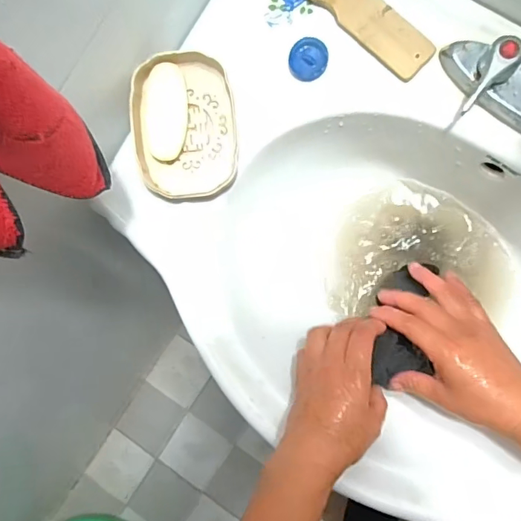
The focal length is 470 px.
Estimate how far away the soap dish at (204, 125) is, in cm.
44.4
